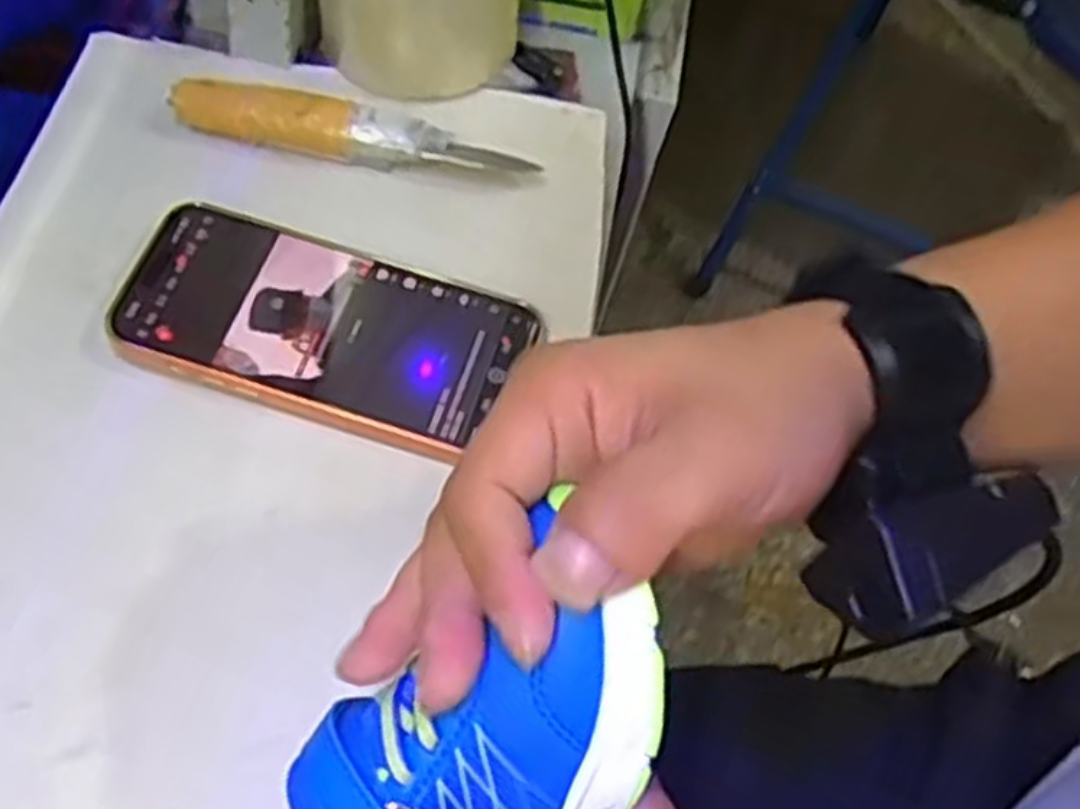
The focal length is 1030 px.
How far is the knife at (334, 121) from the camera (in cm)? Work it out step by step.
Edges: (169, 96), (544, 168)
Physical size across the line of sight ≈ 17.1 cm
Size in the image = √((544 − 169)² + (168 − 96)²) = 382 px
Distance from the camera = focal length × physical size ÷ size in the image = 1030 × 17.1 ÷ 382 = 46.1 cm
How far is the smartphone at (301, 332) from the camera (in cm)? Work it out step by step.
Edges: (131, 271), (502, 388)
Physical size across the line of sight ≈ 15.6 cm
Size in the image = √((502 − 131)² + (388 − 271)²) = 389 px
Distance from the camera = focal length × physical size ÷ size in the image = 1030 × 15.6 ÷ 389 = 41.3 cm
